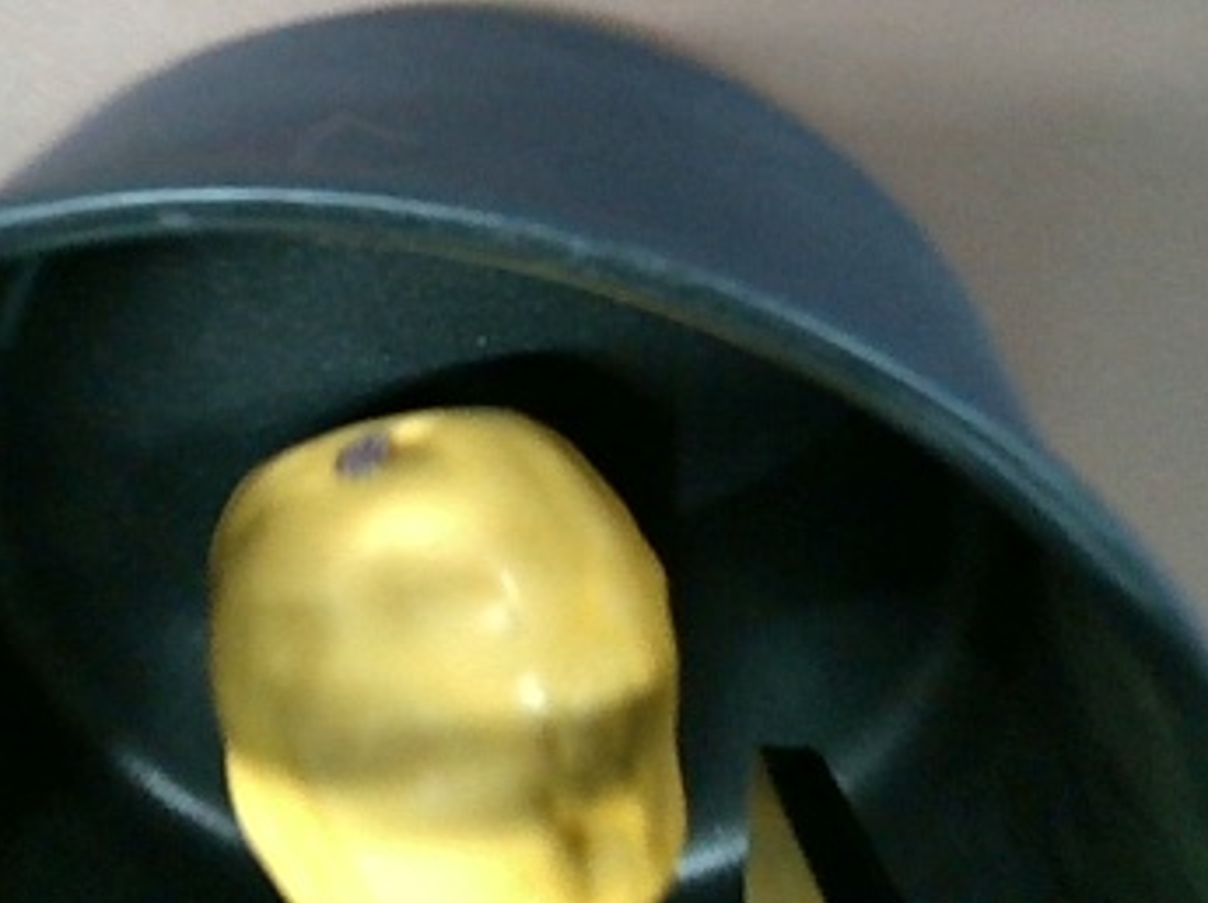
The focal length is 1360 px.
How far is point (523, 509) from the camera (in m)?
0.156
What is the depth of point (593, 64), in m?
0.156
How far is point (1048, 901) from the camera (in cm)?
16.4
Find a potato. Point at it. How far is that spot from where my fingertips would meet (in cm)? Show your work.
Where the fingertips would meet: at (364, 778), depth ≈ 16.4 cm
Potato: at (446, 701), depth ≈ 15.4 cm
Ahead = object depth − fingertip depth = 15.4 − 16.4 = -1.0 cm
Right of the fingertips ≈ 1.0 cm
Down from the fingertips ≈ -1.2 cm
Distance = √(ahead² + right² + down²) = √((-1.0)² + 1.0² + (-1.2)²) = 1.9 cm
